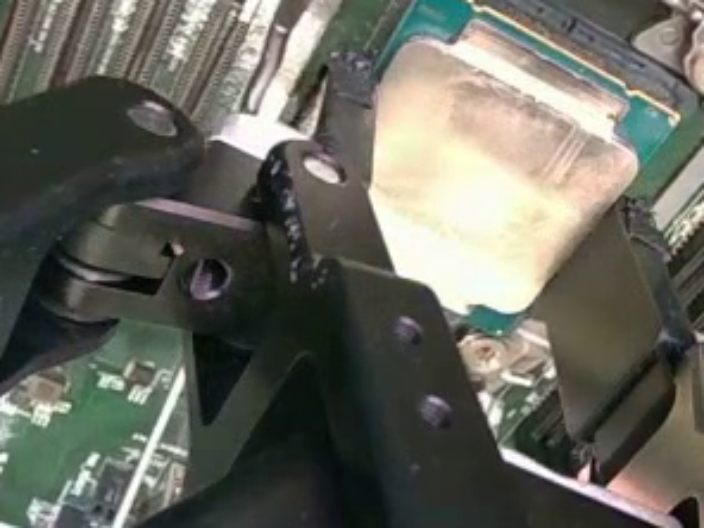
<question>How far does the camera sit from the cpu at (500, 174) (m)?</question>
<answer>~0.144m</answer>
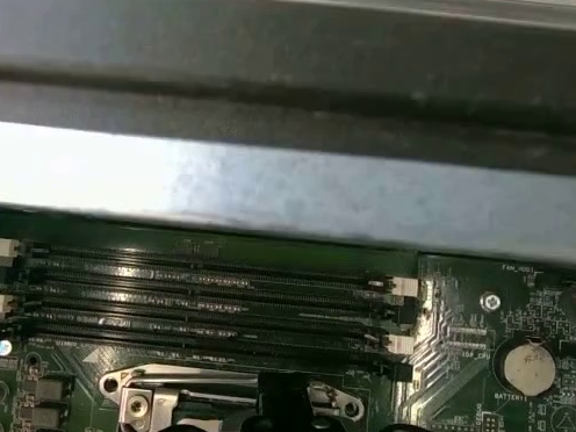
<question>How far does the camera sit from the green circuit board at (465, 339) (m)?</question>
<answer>~0.187m</answer>
